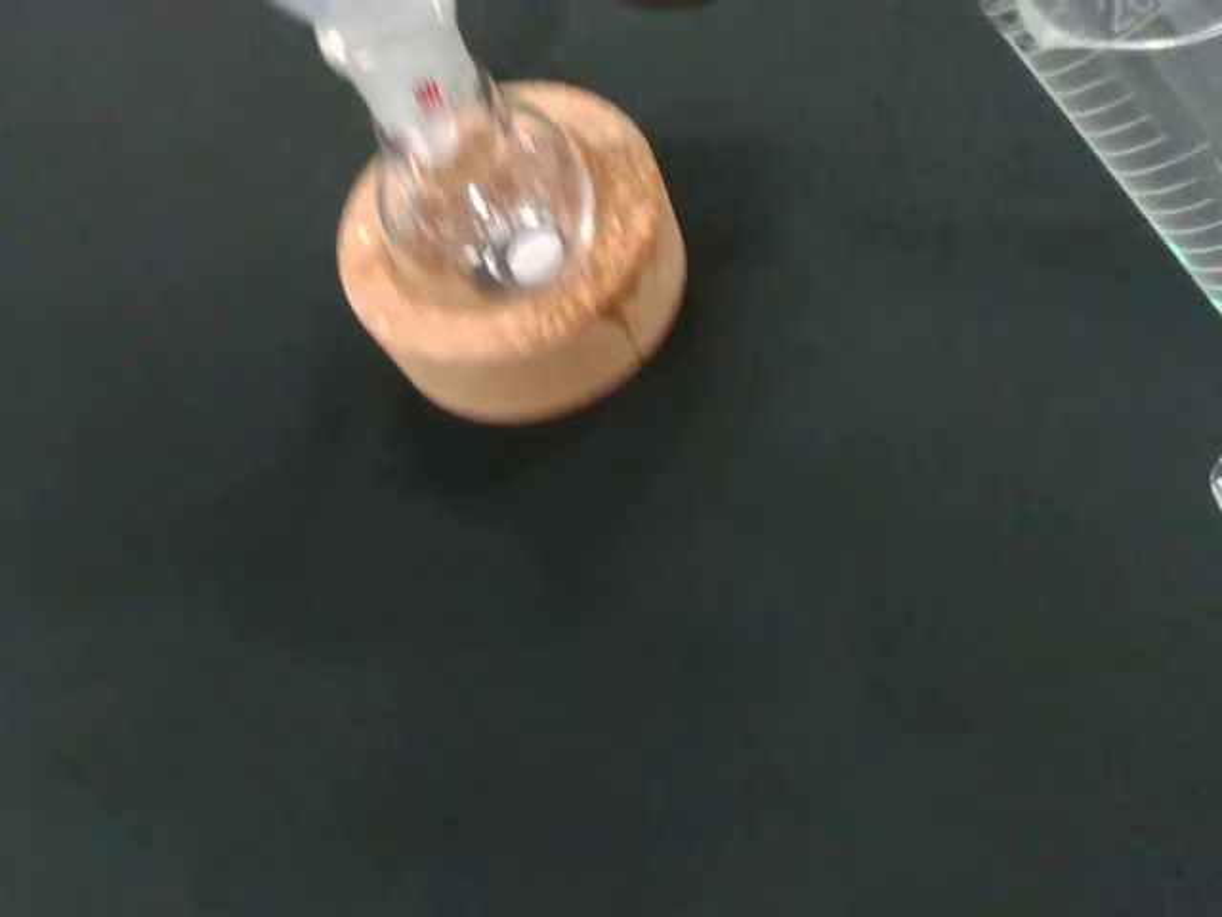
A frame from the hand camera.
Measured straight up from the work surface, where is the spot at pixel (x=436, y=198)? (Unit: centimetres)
4.2 cm

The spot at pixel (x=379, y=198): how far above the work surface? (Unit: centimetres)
3.9 cm

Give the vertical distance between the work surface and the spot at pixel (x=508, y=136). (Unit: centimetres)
4.5 cm

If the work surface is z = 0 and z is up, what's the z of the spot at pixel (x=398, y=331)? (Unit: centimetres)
2.7 cm

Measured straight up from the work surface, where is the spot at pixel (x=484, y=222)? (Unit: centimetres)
3.6 cm

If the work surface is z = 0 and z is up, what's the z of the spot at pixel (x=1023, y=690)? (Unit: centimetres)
0.0 cm

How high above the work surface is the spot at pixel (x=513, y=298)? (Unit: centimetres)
2.8 cm

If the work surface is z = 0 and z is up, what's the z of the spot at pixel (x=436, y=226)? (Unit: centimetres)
3.7 cm

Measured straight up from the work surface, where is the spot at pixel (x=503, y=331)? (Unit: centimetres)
2.6 cm

